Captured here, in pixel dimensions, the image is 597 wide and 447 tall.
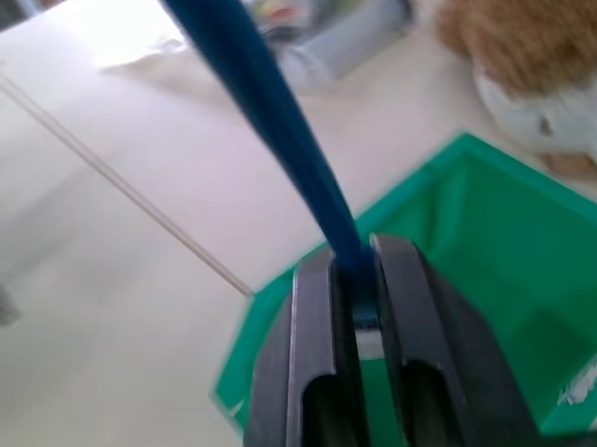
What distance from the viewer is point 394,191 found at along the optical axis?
0.214 metres

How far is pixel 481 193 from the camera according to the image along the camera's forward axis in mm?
227

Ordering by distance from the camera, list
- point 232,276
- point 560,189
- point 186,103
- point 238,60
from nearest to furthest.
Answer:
1. point 238,60
2. point 560,189
3. point 232,276
4. point 186,103

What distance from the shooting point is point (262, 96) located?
60mm

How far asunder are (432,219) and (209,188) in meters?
0.197

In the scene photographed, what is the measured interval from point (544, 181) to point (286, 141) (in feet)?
0.586

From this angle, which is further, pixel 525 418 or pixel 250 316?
pixel 250 316

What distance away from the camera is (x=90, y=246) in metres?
0.342

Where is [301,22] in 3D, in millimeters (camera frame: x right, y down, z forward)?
(3, -188, 429)

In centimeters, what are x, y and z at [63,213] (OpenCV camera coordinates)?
(-18.9, -0.8, 36.8)

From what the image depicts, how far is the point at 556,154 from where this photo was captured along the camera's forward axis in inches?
10.97

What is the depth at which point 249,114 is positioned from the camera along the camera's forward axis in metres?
0.062

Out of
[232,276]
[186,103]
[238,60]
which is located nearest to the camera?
[238,60]

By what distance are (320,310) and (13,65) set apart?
589 millimetres

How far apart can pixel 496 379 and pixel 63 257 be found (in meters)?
0.342

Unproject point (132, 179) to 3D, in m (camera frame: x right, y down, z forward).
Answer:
(-0.140, -0.037, 0.389)

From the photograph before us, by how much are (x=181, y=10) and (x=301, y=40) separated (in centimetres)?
39.3

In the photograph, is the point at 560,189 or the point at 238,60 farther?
the point at 560,189

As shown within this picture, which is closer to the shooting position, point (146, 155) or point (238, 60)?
point (238, 60)

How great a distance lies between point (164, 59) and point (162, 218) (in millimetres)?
236

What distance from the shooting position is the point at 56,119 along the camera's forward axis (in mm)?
454

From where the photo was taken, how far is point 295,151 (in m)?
0.066

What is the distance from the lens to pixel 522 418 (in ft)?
0.197
